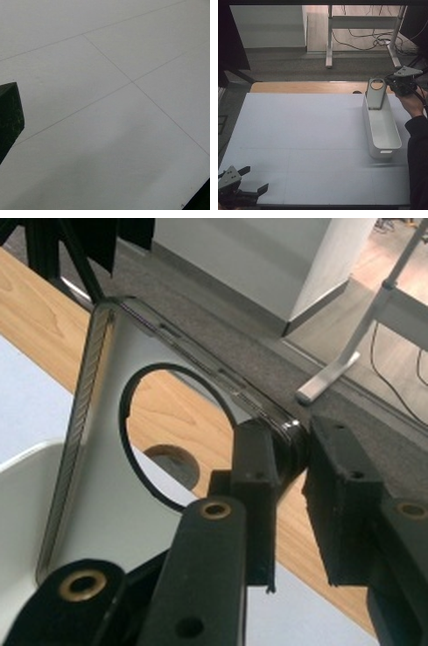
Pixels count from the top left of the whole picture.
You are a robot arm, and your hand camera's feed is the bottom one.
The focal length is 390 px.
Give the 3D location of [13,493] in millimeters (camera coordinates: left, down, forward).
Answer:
(79, 24, 162)

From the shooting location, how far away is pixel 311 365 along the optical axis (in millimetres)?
1594

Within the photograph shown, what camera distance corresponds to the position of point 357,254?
1.948 metres

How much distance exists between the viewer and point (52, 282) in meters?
1.518

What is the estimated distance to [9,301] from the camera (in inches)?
15.74

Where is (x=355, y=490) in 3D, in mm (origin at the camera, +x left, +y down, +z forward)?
(-27, 11, 72)

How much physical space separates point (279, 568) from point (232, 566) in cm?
20.5

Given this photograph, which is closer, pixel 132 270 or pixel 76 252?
pixel 76 252

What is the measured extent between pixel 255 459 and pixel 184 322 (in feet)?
5.083

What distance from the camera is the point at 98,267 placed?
1.667m

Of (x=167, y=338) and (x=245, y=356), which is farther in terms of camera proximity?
(x=245, y=356)

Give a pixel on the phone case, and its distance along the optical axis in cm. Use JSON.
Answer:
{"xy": [107, 450], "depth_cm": 15.0}

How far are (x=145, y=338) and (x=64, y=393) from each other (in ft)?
0.718

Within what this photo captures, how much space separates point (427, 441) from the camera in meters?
1.433

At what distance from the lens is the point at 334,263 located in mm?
1675

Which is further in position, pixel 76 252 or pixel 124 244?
pixel 124 244

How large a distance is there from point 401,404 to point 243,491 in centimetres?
167.5

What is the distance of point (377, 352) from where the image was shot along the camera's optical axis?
1.774 m
